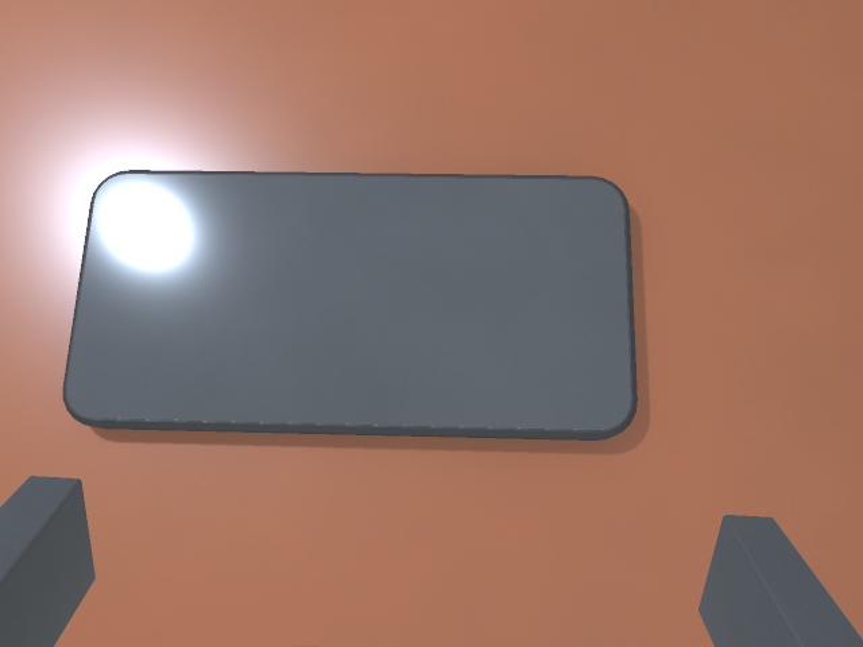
Tell the distance of the fingers tips to the phone.
Answer:
The phone lies roughly 7.3 cm from the fingertips.
From the wrist camera view, is the spot at 333,194 on the gripper's left side? Return a boolean.
Answer:
True
How far ahead of the fingertips is the spot at 333,194, measured along the gripper's pointing direction?
Answer:
Along the gripper's pointing direction, the spot at 333,194 lies ahead of the fingertips by 8.7 cm.
Relative to where the hand is now, is the spot at 546,201 left or right?
Answer:
Relative to my fingers, the spot at 546,201 is on my right.
